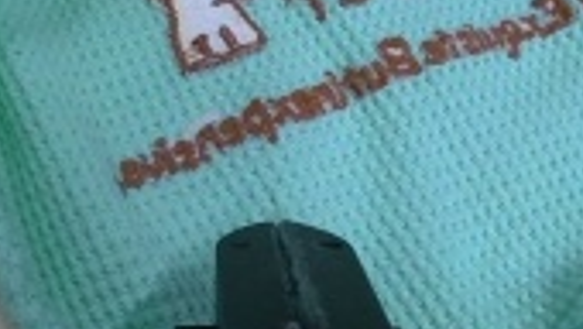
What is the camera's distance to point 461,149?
128 millimetres

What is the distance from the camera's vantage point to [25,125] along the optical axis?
117 millimetres

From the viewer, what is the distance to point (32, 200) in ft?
0.372

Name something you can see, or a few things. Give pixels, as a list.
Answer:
- mint-green knitted mesh garment (378, 87)

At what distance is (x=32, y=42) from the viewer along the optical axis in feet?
0.399

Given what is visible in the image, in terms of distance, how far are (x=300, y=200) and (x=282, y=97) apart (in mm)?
27

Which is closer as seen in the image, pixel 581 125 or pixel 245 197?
pixel 245 197

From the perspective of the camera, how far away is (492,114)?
0.131 m

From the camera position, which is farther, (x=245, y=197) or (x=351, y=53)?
(x=351, y=53)

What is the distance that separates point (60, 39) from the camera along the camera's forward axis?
0.403ft

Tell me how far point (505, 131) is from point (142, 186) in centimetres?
6.3

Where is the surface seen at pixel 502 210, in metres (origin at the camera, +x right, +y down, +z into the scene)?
(0.034, 0.008, 0.125)

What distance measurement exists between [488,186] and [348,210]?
0.032 m

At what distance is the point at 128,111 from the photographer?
12.1cm

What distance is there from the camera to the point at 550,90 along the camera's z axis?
0.135 metres

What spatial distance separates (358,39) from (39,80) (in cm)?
5.4

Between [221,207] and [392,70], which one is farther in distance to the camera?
[392,70]

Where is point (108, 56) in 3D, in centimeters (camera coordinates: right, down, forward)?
(-3.1, -1.8, 12.3)
